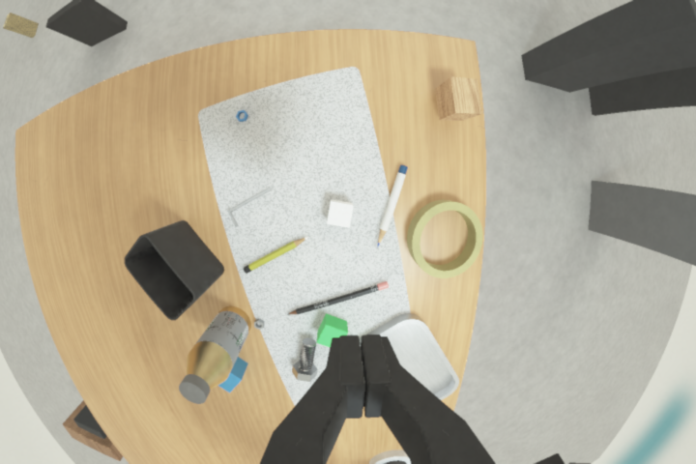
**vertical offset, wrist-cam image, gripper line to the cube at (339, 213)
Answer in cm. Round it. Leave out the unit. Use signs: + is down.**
-2

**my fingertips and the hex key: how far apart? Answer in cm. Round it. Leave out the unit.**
26

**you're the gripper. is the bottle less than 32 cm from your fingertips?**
yes

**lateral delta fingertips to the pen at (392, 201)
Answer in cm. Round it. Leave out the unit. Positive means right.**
6

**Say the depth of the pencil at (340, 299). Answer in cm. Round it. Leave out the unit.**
35

